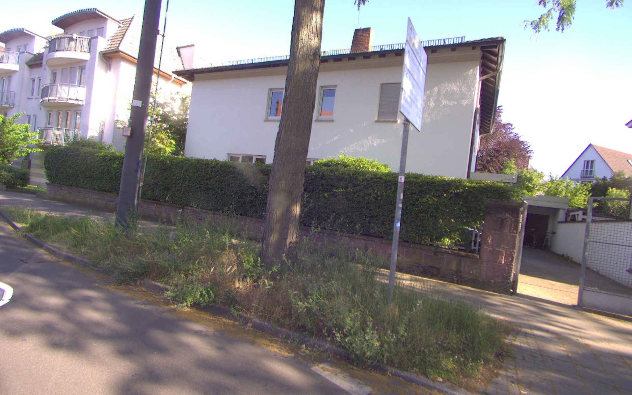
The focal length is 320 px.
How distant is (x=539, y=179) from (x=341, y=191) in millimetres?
27428

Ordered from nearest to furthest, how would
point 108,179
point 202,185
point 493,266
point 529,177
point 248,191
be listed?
point 493,266
point 248,191
point 202,185
point 108,179
point 529,177

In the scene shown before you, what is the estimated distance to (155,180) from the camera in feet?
36.1

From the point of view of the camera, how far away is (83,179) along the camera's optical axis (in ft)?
42.6

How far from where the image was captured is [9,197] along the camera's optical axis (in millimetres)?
14476

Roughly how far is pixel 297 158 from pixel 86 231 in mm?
4606

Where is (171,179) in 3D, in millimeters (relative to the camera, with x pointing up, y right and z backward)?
(846, -4739, -10556)

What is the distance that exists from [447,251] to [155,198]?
9.48 m

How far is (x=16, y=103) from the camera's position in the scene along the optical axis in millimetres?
24812

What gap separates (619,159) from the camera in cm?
4859

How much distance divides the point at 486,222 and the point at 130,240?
6.92 meters

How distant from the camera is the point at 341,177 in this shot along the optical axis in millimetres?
8079

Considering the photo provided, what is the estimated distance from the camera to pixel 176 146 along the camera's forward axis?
1719 cm

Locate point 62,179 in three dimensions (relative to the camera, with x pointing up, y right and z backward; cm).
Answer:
(108, -1080, -1374)

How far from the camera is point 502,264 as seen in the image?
6408 millimetres

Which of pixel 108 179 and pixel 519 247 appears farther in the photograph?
pixel 108 179

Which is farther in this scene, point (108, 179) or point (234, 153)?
point (234, 153)

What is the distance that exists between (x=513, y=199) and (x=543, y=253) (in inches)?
522

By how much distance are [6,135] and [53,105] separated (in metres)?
3.51

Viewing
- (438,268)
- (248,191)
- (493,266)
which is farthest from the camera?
(248,191)

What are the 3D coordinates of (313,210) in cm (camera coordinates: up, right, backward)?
(-11, -10, -828)

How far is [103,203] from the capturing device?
12.4 metres

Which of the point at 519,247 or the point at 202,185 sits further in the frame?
the point at 202,185
